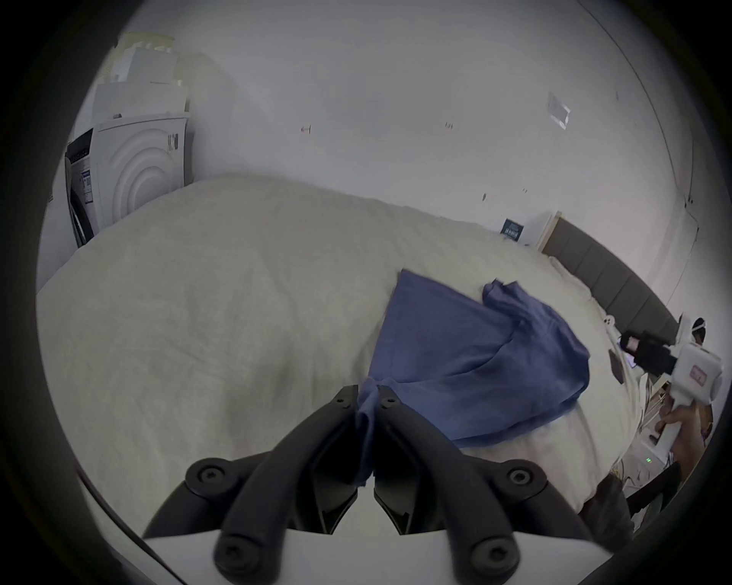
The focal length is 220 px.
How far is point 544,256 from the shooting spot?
105.6 cm

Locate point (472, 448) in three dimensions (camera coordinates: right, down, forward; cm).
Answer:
(11.5, 17.0, 17.8)

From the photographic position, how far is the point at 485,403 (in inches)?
8.29

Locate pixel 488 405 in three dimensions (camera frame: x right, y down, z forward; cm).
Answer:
(14.5, 13.3, 20.9)

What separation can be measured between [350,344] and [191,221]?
1.575 ft

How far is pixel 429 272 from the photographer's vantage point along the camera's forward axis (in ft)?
1.506

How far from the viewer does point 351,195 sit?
0.901 metres

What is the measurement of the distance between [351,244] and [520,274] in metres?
0.615

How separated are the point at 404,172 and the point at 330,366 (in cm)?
99.3

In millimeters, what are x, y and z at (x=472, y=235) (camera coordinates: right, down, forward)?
(463, -252, 856)

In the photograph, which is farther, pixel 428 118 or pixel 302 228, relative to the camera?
pixel 428 118

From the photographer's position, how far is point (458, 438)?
177 millimetres

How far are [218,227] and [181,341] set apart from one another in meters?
0.311

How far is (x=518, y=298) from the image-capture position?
0.403 meters

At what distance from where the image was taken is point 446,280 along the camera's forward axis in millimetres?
455

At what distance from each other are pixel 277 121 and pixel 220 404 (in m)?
1.091

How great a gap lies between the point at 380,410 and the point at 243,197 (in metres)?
0.724

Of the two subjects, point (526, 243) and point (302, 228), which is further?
point (526, 243)

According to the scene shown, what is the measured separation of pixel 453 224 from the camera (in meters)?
0.918

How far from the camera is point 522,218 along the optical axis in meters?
1.098

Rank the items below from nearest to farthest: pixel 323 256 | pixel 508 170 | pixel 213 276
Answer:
pixel 213 276 → pixel 323 256 → pixel 508 170

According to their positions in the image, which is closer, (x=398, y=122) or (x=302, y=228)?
(x=302, y=228)

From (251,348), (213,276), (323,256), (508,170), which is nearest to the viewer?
(251,348)
